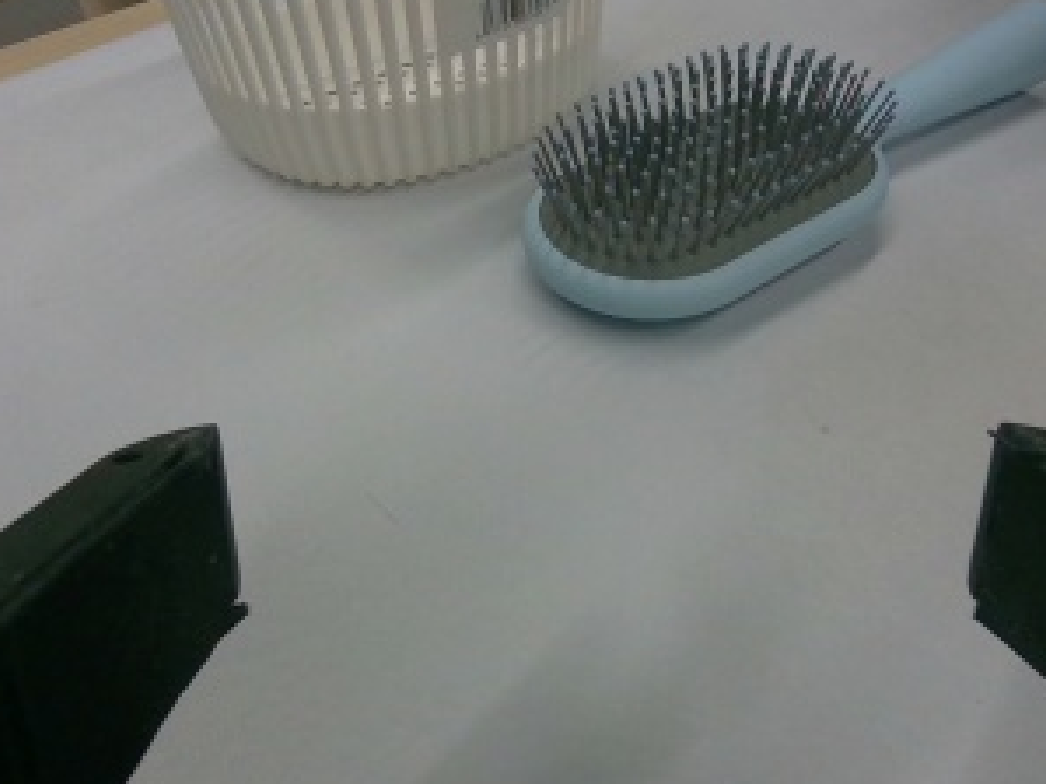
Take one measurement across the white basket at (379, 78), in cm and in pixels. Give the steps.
Physical size ≈ 13.5 cm
Opposite edges: (197, 80), (589, 80)
Size in the image = 589 − 197 = 392 px
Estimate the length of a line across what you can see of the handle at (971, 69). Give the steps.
Physical size ≈ 2.6 cm
Opposite edges: (956, 40), (988, 103)
Size in the image = √((988 − 956)² + (103 − 40)²) = 71 px
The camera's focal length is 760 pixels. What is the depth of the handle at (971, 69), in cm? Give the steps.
Depth = focal length × physical size ÷ size in the image = 760 × 2.6 ÷ 71 = 27.8 cm
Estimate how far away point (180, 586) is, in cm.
7.8
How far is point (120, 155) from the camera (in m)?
0.281
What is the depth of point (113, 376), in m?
0.203
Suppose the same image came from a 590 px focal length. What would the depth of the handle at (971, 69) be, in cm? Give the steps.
Depth = focal length × physical size ÷ size in the image = 590 × 2.6 ÷ 71 = 21.6 cm
